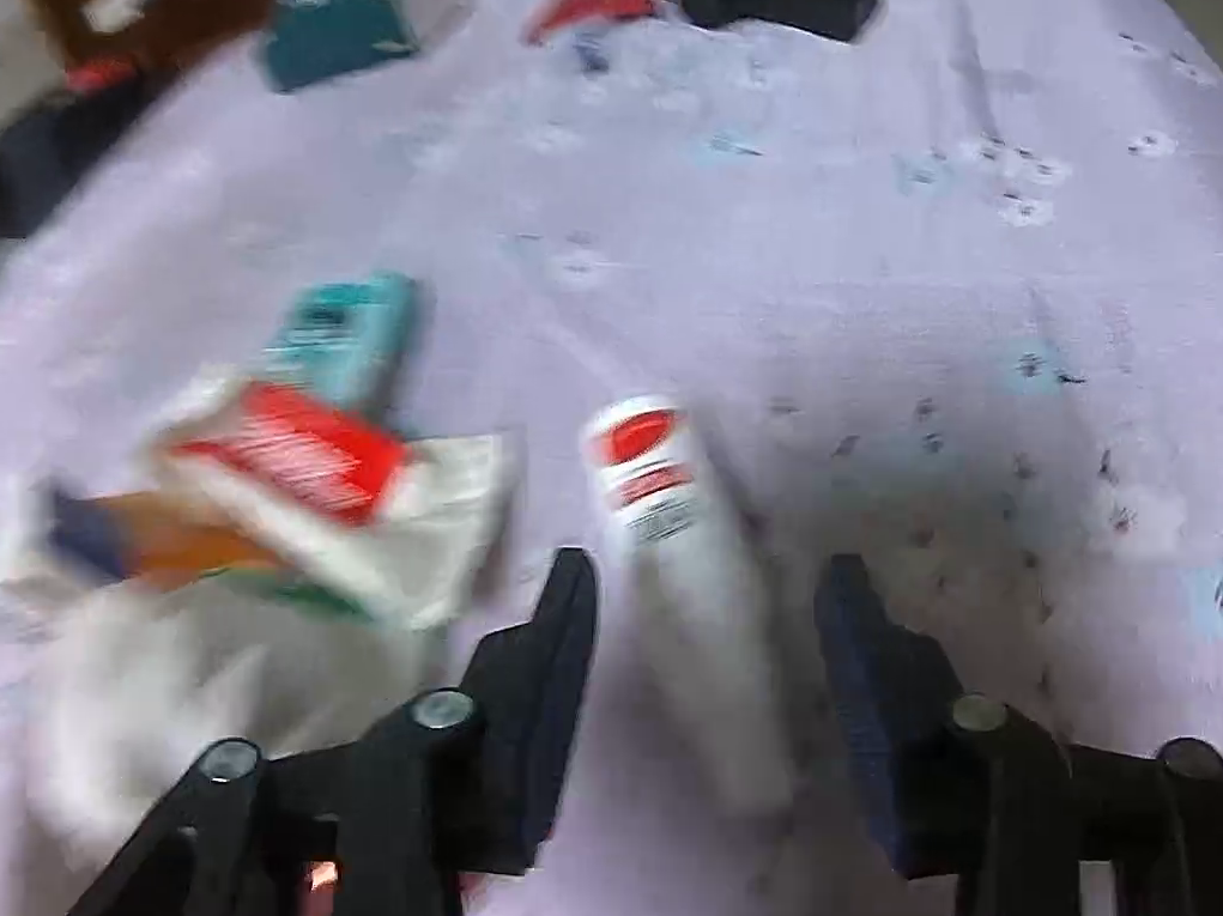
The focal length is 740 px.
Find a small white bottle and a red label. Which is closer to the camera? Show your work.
Small white bottle: at (679, 549), depth ≈ 15.0 cm
Red label: at (333, 462), depth ≈ 18.3 cm
Depths: 15.0 < 18.3
Answer: small white bottle
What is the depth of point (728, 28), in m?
0.37
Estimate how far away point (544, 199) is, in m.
0.29
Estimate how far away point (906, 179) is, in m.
0.26
